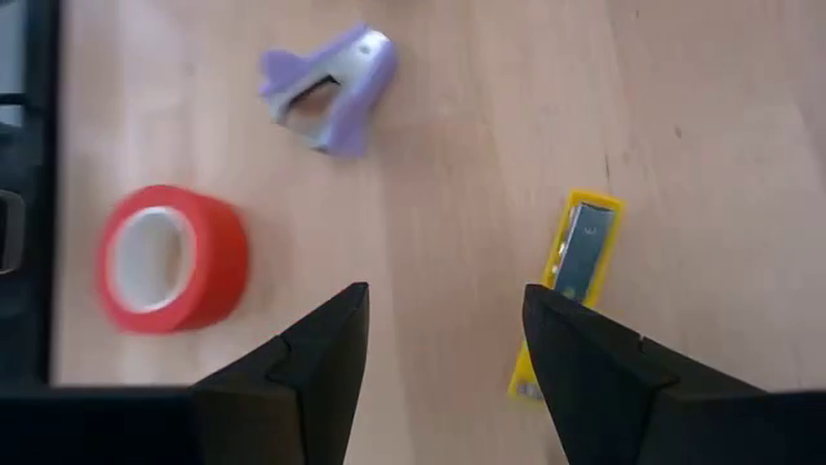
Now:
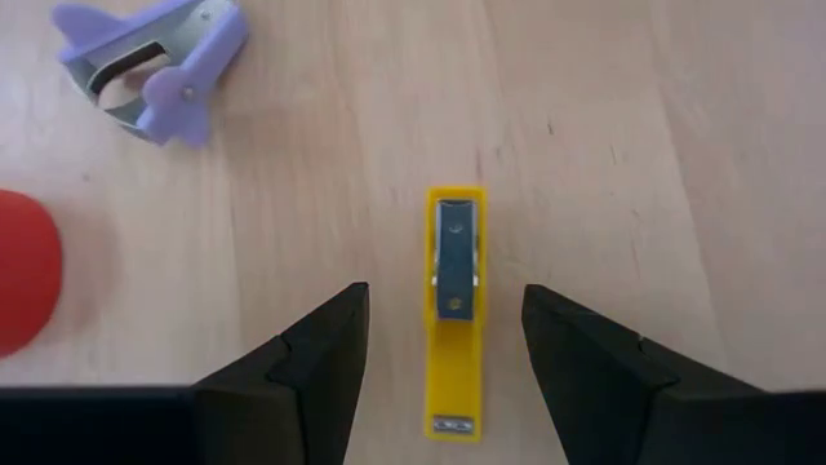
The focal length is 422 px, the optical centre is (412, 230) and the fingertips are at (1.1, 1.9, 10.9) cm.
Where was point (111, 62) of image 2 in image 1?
[297, 94]
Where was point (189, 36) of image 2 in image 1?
[353, 69]
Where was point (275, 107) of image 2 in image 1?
[421, 122]
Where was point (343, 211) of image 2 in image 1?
[481, 211]
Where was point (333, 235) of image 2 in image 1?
[473, 232]
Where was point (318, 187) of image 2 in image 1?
[458, 191]
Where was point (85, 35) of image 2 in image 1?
[280, 74]
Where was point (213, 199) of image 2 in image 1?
[369, 200]
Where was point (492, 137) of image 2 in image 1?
[619, 143]
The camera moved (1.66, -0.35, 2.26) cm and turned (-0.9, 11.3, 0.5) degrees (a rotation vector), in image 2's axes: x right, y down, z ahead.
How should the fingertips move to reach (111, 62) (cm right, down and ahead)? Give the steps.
Same point in image 1: (297, 94)
Lens distortion: small
Corrected for the turn = (297, 94) rotated by (0.9, -11.3, -0.5) degrees = (199, 77)
Parallax in x = 199 - 111 = 88 px
Pixels from centre = 199 - 412 = -213 px
Depth = (focal length · move right - pixels from centre · move ahead) / parallax = (422 · 1.66 - (-213) · 2.26) / 88 = (700.52 - (-481.38)) / 88 = 1181.9 / 88 = 13.4 cm
Right of the camera ≈ -9.7 cm
Down from the camera ≈ -5.4 cm
Offset = (right, down, depth) - fingertips = (-9.7, -5.4, 13.4) - (1.1, 1.9, 10.9) = (-10.8, -7.3, 2.5) cm
Would closing now pinch that exact spot? no
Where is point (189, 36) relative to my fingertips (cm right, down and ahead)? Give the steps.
Same point in image 1: (353, 69)
Lens distortion: small
Corrected for the turn = (353, 69) rotated by (0.9, -11.3, -0.5) degrees = (262, 54)
Parallax in x = 262 - 189 = 73 px
Pixels from centre = 262 - 412 = -150 px
Depth = (focal length · move right - pixels from centre · move ahead) / parallax = (422 · 1.66 - (-150) · 2.26) / 73 = (700.52 - (-339)) / 73 = 1039.52 / 73 = 14.2 cm
Right of the camera = (x - centre x) · depth / focal length = (189 - 412) · 14.2 / 422 = -7.5 cm
Down from the camera = (y - centre y) · depth / focal length = (36 - 230) · 14.2 / 422 = -6.5 cm
Offset = (right, down, depth) - fingertips = (-7.5, -6.5, 14.2) - (1.1, 1.9, 10.9) = (-8.6, -8.4, 3.3) cm
Would closing now pinch that exact spot? no
